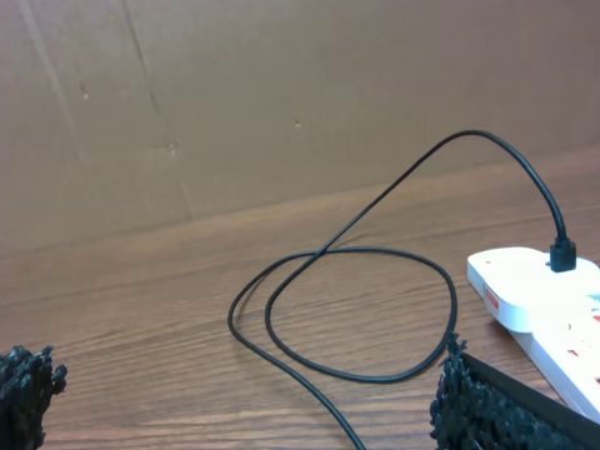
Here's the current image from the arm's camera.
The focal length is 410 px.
I need the distance from the fingertips to the plug seen at (564, 249).
279 millimeters
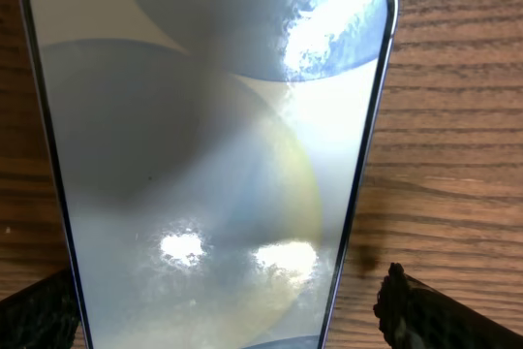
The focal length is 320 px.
I need the distance from the fingertips to the phone seen at (210, 95).
57 millimeters
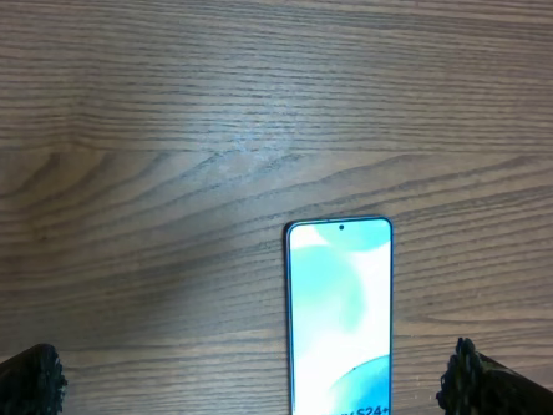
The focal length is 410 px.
I need the distance from the fingertips to the phone seen at (338, 249).
184 millimeters
